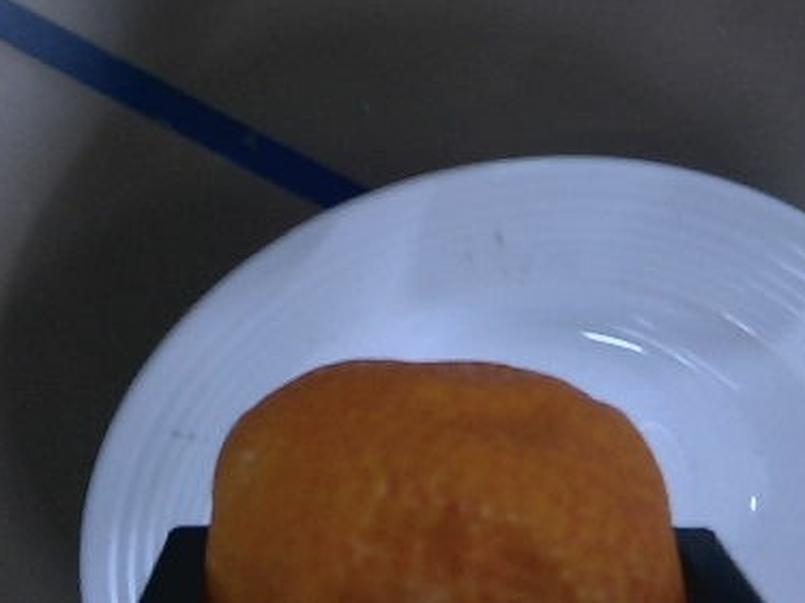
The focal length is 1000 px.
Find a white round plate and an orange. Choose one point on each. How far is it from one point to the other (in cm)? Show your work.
White round plate: at (797, 400), depth ≈ 24.1 cm
Orange: at (445, 546), depth ≈ 12.5 cm
Difference across the image ≈ 9.5 cm
Depth difference = 24.1 − 12.5 = 11.6 cm
Straight-line distance = √(difference across the image² + depth difference²) = √(9.5² + 11.6²) = 15.0 cm
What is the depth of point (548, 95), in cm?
24.1
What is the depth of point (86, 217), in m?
0.249
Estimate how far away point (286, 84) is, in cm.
23.9
